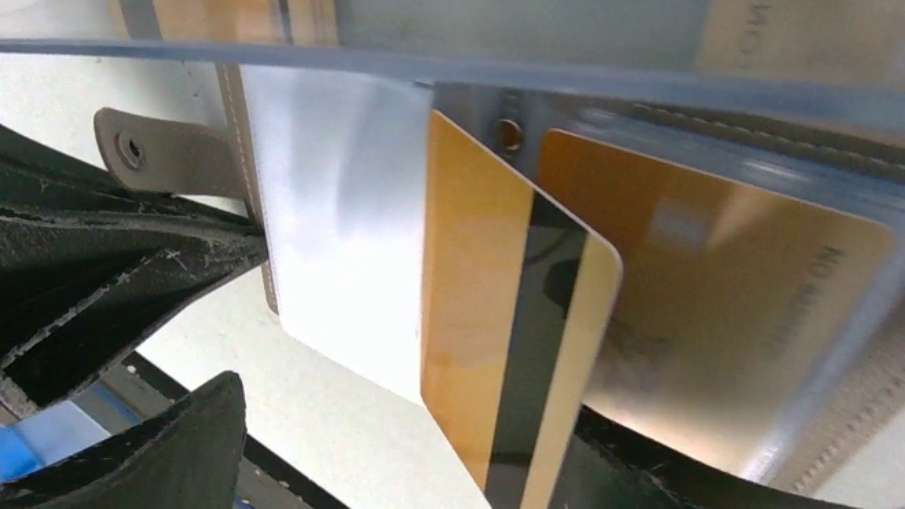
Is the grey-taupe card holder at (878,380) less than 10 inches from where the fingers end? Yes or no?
yes
